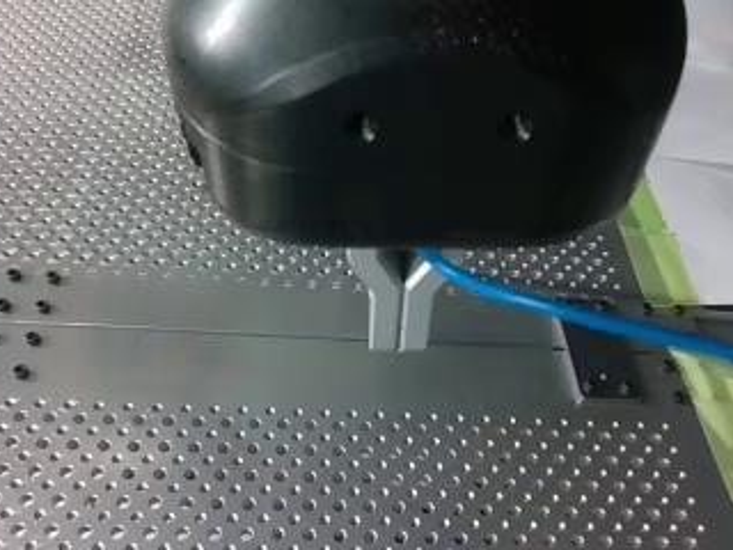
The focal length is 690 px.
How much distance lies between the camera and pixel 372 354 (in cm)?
54.6

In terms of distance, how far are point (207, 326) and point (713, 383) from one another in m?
0.406

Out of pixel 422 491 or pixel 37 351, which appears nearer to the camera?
pixel 422 491

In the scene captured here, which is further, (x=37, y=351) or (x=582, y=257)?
(x=582, y=257)

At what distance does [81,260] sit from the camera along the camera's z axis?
0.571 metres

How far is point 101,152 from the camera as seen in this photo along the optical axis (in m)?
0.661

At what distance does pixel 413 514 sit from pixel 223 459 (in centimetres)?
13.4

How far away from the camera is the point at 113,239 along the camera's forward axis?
0.591m

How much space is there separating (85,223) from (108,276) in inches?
2.60

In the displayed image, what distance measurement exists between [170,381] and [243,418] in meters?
0.062

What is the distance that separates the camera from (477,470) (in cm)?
48.9

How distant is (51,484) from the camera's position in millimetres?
446

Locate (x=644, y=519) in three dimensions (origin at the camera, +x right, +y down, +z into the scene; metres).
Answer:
(0.192, 0.168, 0.482)

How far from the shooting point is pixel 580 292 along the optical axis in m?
0.618

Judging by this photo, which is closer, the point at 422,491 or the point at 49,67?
the point at 422,491

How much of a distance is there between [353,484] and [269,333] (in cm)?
14.1

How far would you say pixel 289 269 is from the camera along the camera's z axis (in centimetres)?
59.4

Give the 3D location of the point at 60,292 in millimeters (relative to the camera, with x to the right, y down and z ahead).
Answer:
(-242, 14, 546)

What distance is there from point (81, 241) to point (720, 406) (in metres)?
0.535

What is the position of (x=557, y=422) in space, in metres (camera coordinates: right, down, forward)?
(0.144, 0.111, 0.525)

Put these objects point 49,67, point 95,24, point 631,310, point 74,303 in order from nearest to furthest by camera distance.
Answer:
1. point 74,303
2. point 631,310
3. point 49,67
4. point 95,24

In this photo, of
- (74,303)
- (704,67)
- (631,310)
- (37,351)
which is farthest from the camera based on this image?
(704,67)

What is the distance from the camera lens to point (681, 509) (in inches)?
19.33
